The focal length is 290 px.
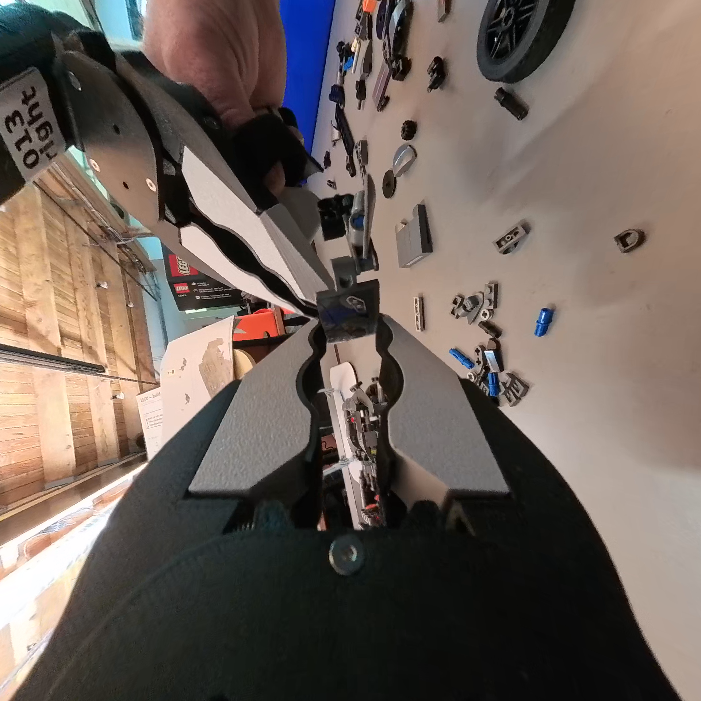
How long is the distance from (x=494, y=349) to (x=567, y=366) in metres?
0.046

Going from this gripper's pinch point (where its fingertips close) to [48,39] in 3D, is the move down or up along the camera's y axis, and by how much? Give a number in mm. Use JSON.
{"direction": "up", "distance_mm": 113}

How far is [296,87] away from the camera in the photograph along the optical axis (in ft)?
1.274

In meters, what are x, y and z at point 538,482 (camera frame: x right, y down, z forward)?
(0.041, 0.029, 0.064)

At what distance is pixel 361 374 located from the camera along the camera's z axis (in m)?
0.454

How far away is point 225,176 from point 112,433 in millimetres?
6415

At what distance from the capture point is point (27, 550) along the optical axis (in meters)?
2.703

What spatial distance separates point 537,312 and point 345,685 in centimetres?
17.8

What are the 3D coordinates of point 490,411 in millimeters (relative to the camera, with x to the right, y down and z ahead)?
(39, 17, 82)

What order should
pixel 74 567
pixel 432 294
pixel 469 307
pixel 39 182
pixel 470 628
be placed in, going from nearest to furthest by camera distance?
pixel 470 628
pixel 469 307
pixel 432 294
pixel 74 567
pixel 39 182

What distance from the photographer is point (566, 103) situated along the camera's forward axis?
134 mm

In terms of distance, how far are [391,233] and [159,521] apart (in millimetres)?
295

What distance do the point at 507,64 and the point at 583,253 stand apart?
99 mm

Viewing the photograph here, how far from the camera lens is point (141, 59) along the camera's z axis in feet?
0.384

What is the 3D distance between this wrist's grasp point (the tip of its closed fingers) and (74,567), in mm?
5398

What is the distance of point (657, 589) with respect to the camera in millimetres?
134

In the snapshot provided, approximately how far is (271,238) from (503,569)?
0.139 metres

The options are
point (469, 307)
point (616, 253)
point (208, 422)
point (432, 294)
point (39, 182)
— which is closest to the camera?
point (208, 422)

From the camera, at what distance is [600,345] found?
0.139 m

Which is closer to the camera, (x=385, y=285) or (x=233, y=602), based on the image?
(x=233, y=602)

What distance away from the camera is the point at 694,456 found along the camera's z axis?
0.115 m

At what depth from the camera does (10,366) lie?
11.081 feet

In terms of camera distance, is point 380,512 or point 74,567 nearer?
point 380,512

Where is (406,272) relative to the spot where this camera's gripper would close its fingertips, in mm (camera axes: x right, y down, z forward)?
(54, -60, 133)

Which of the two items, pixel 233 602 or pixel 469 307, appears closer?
pixel 233 602

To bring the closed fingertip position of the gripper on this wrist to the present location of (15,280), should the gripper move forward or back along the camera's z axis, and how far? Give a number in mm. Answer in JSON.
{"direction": "forward", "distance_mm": 3520}

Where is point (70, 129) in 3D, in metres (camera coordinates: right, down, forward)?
(-0.137, -0.108, 0.144)
